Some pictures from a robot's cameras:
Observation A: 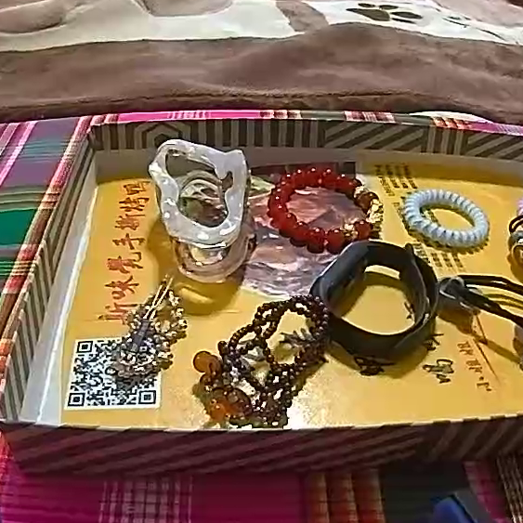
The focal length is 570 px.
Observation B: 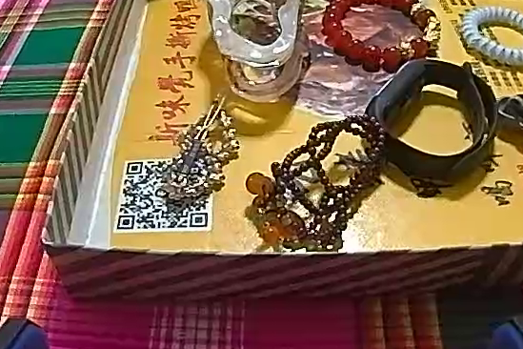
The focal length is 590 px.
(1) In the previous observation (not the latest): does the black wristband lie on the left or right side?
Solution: Right.
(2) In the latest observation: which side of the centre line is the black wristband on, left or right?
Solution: Right.
